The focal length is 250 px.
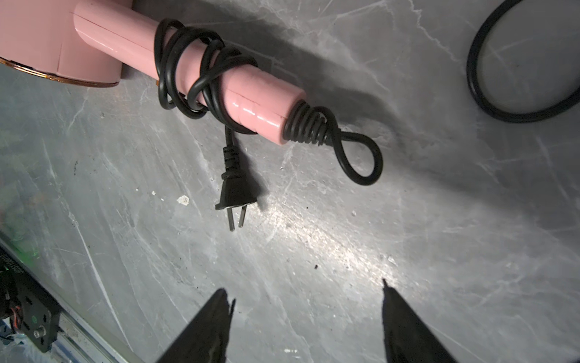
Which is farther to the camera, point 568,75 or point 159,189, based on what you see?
point 159,189

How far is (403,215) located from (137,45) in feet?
0.64

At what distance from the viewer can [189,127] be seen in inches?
8.21

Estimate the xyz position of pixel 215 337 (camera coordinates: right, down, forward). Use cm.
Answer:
(-2.4, 4.8, 8.7)

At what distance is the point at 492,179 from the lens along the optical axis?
134 millimetres

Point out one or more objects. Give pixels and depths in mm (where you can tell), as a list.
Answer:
- plug (235, 191): 180 mm
- loose cord (472, 61)

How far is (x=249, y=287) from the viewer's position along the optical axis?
0.704 feet

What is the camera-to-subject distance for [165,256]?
248 mm

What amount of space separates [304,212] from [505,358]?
0.14 m

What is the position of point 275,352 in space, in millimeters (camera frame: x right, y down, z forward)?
(-11, 131, 216)

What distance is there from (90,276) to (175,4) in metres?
0.29

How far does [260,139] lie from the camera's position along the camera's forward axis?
185 millimetres

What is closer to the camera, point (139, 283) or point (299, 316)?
point (299, 316)

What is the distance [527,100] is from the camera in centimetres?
12.1

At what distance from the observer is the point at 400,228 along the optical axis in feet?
0.52

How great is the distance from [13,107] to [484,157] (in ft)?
1.58

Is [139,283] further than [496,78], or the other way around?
[139,283]

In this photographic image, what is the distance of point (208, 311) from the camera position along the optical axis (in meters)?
0.08
